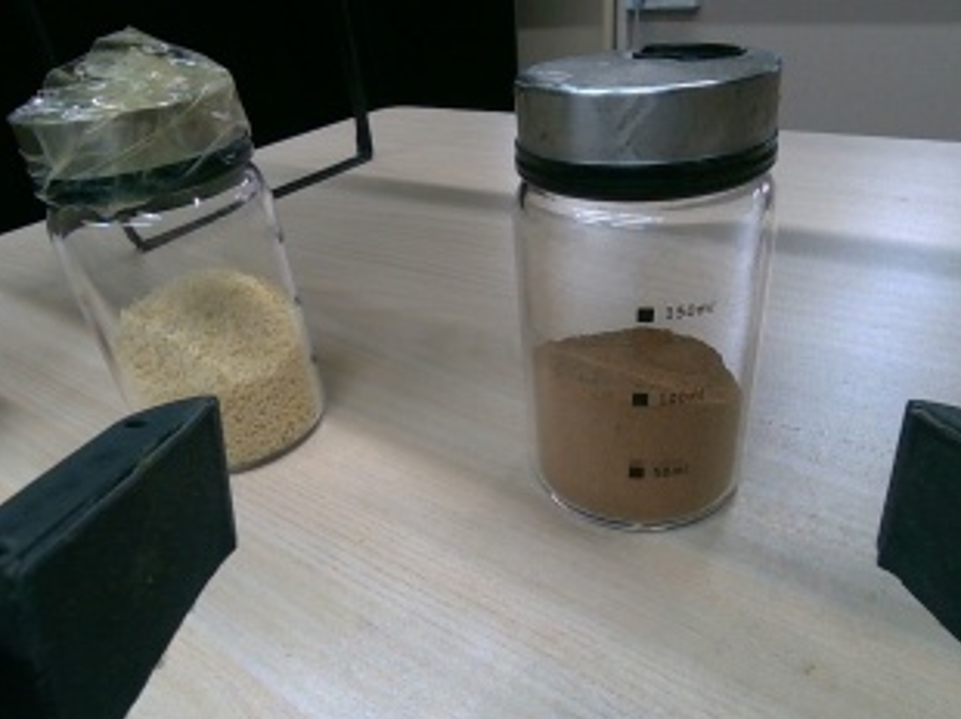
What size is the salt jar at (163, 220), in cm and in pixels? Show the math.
True size ≈ 12.1 cm
Edges: (101, 40), (247, 466)
Apparent size = sqrt((247 - 101)^2 + (466 - 40)^2) = 450 px
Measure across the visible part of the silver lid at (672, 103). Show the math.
True size ≈ 4.9 cm
Edges: (519, 112), (776, 98)
Apparent size = sqrt((776 - 519)^2 + (112 - 98)^2) = 257 px
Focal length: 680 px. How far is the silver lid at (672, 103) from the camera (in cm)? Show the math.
Depth = focal length * true size / apparent size = 680 * 4.9 / 257 = 13.0 cm
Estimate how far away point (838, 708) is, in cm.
13.3
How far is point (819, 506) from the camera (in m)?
0.178
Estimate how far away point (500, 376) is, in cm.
24.3
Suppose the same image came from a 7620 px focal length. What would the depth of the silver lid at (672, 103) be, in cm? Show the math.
Depth = focal length * true size / apparent size = 7620 * 4.9 / 257 = 145.3 cm
